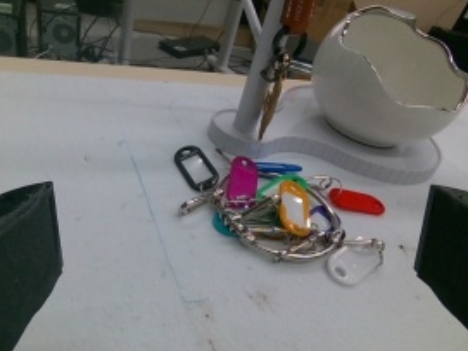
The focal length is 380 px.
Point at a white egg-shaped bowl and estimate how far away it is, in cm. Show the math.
Position in the image: (382, 101)
Edges: (332, 29), (435, 132)
Size in pixels = sqrt((435 - 332)^2 + (132 - 29)^2) = 146 px
Actual size: about 12.6 cm
Depth = focal length * actual size / size in pixels = 380 * 12.6 / 146 = 32.8 cm
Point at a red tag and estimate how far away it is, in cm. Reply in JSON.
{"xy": [349, 199], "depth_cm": 29.3}
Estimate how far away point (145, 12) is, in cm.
176.7
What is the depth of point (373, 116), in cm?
31.6
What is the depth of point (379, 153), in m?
0.35
